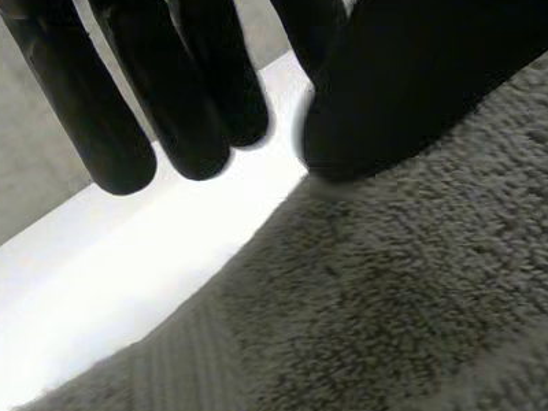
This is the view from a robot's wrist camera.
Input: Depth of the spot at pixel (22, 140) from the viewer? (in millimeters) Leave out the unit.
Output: 473
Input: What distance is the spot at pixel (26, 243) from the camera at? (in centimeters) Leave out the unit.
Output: 43.8
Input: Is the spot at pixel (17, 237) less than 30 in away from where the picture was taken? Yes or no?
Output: yes
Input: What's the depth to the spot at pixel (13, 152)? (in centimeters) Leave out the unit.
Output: 46.9
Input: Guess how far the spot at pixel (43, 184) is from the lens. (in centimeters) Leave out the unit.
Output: 48.7
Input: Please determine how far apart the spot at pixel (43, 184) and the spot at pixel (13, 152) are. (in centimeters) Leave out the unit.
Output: 3.8
